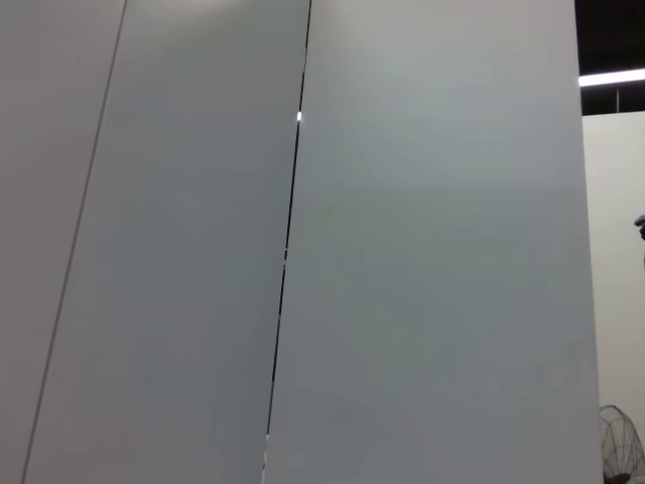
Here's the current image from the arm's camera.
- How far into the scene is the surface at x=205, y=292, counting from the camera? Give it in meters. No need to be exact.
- Somewhere near 0.65 meters.
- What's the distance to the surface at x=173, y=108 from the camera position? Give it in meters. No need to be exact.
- Around 0.59 meters.
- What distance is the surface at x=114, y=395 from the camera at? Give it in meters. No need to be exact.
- The depth is 0.51 meters.
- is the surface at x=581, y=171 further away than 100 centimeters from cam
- No.
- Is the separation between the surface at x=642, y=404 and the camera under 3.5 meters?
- Yes.
